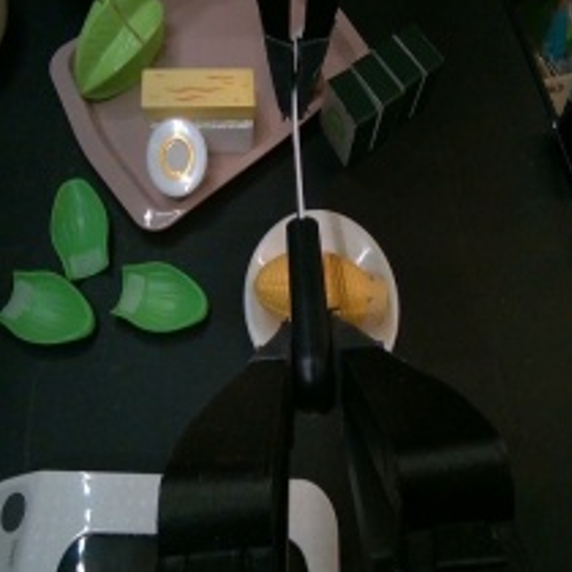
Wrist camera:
The camera sees the pink tray near (224, 23) at a depth of 33.3 centimetres.
The depth of pixel (129, 197) is 27.5 centimetres.
Measured from the camera, pixel (333, 211) is 29.0 centimetres away.
